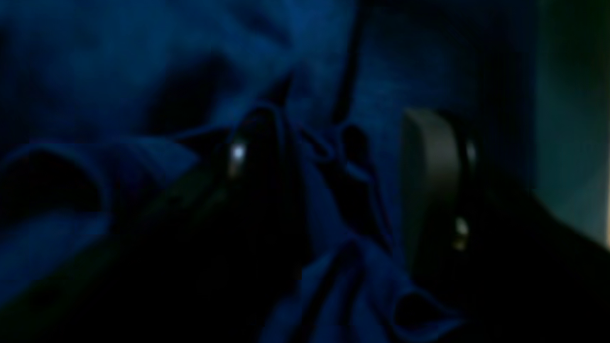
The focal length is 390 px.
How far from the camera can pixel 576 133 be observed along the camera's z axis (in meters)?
0.143

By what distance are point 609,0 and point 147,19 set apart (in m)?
0.175

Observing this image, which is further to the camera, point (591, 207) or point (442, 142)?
point (591, 207)

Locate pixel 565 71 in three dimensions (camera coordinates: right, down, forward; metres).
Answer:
(0.104, -0.040, 0.142)

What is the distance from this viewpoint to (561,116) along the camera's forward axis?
5.61 inches

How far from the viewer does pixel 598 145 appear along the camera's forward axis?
0.473 feet

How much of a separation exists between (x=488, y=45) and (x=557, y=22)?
0.122ft

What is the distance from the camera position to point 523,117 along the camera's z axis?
138 mm

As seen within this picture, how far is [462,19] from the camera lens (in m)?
0.131

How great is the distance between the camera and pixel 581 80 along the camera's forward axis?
14.3 centimetres

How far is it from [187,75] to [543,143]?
0.133 meters

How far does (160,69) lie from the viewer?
0.414ft

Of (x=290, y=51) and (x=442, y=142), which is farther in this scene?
(x=290, y=51)

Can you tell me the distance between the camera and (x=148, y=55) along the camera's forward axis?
12.7cm

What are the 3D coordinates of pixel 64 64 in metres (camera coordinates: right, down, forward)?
(-0.072, -0.032, 0.127)
